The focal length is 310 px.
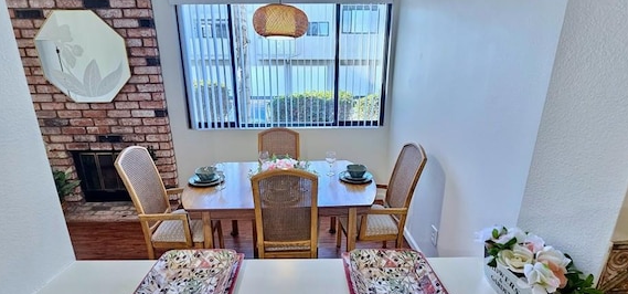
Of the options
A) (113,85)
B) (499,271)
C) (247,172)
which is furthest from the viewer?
(113,85)

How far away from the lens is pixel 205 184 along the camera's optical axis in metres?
2.11

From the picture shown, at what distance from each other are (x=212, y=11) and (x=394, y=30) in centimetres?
176

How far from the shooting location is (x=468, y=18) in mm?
1753

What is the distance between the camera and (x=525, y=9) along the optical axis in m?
1.29

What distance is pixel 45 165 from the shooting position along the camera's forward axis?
3.02ft

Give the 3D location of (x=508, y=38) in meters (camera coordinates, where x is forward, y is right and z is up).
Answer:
(1.41, 0.86, 0.48)

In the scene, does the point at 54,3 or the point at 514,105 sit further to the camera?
the point at 54,3

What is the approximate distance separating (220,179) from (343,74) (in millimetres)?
1731

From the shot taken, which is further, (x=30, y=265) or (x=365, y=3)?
(x=365, y=3)

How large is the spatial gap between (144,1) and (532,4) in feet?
9.68

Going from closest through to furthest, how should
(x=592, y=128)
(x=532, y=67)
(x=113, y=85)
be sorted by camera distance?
(x=592, y=128), (x=532, y=67), (x=113, y=85)

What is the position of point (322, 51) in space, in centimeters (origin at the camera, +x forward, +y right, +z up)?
(314, 9, 95)

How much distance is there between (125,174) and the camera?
6.07 feet

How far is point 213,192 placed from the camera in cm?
201

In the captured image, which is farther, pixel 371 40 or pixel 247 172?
pixel 371 40

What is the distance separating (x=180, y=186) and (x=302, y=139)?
1.44 metres

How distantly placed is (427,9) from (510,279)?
2.03m

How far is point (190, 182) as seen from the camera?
2.13 meters

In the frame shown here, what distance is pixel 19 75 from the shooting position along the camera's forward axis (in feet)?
2.71

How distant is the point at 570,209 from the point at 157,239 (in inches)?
82.0

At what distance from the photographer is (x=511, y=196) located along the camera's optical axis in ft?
4.49

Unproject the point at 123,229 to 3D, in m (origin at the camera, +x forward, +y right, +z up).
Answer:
(2.91, -1.83, -0.79)
